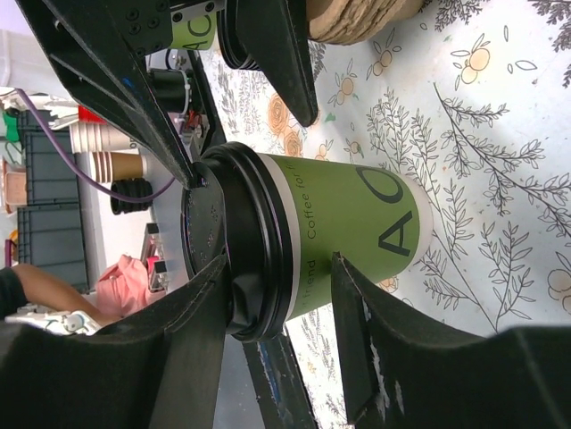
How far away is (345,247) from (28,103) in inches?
18.84

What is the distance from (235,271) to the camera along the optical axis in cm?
12.9

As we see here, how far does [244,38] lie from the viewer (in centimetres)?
19.2

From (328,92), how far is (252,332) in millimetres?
190

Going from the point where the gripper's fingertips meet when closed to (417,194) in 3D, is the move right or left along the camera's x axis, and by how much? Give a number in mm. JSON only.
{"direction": "right", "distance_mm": 74}

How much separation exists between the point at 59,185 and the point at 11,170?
32.3 centimetres

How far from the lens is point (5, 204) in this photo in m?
2.22

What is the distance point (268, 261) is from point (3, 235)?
9.418 ft

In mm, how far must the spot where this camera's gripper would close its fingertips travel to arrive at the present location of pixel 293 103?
89

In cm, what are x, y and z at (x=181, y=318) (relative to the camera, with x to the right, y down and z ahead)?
(-2.5, 2.4, 8.2)

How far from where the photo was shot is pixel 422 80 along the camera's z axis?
19.2 centimetres

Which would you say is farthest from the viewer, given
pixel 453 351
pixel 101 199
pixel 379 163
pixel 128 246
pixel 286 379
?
pixel 101 199

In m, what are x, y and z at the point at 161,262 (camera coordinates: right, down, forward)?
(-0.308, 0.109, 0.869)

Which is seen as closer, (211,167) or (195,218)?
(211,167)

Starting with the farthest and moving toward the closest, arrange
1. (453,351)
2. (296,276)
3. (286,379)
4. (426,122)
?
1. (286,379)
2. (426,122)
3. (296,276)
4. (453,351)

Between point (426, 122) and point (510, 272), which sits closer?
point (510, 272)

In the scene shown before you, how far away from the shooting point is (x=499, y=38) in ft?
0.51

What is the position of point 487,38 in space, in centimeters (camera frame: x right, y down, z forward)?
(9.3, -8.3, 16.0)

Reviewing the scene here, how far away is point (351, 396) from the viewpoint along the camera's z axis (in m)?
0.10

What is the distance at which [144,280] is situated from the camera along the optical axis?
100.7 cm

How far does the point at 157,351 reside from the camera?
0.201 ft

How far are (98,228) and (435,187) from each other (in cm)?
249.3

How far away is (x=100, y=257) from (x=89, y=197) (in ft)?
1.44

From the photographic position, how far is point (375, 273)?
0.17 m

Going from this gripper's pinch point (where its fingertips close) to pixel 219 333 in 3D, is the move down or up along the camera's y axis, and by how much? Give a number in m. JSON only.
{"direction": "down", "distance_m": 0.019}

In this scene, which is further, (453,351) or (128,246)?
(128,246)

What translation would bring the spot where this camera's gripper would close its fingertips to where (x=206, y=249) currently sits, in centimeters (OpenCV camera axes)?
(-3.4, -0.5, 0.8)
